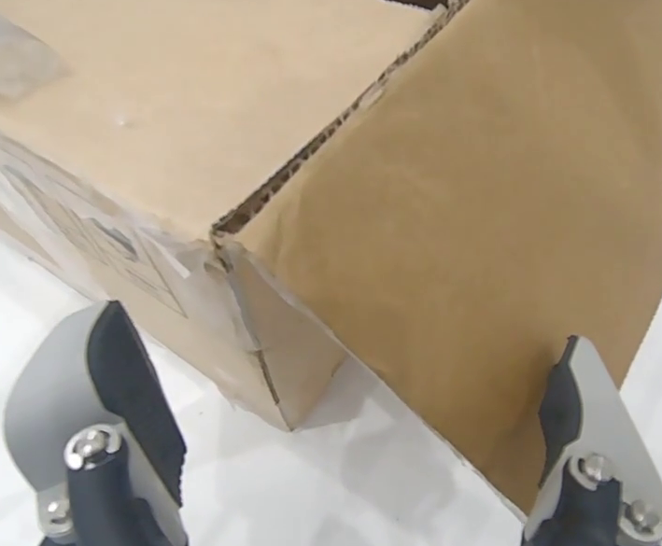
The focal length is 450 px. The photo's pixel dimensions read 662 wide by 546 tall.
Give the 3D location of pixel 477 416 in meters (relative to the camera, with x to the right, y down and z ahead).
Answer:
(0.043, 0.042, 0.125)

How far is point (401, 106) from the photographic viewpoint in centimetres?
12.6

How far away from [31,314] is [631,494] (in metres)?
0.30

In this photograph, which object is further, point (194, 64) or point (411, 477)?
point (411, 477)

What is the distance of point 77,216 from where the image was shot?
133mm

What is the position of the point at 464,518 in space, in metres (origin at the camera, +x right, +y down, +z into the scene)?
(0.062, 0.114, 0.194)

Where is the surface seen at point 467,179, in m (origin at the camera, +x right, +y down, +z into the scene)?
(0.041, -0.028, 0.135)

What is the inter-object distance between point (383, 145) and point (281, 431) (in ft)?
0.52

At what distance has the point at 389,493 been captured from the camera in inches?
8.03

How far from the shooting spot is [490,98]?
14.5cm

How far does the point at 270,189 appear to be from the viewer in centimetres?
10.6

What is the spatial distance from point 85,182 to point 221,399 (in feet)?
0.50

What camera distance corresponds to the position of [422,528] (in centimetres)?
19.3

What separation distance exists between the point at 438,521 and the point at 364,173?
166 mm

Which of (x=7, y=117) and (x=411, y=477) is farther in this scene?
(x=411, y=477)

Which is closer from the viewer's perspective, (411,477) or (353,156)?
(353,156)

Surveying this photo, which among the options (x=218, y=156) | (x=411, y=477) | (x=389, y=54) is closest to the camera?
(x=218, y=156)

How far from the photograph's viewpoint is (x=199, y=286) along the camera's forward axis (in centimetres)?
11.6

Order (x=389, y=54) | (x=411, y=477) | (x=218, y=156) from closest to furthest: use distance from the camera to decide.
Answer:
(x=218, y=156)
(x=389, y=54)
(x=411, y=477)

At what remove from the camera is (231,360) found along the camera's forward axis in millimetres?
162

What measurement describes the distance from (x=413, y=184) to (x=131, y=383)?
0.285ft

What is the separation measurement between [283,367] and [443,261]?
7.3 cm

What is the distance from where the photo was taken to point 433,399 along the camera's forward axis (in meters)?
0.12
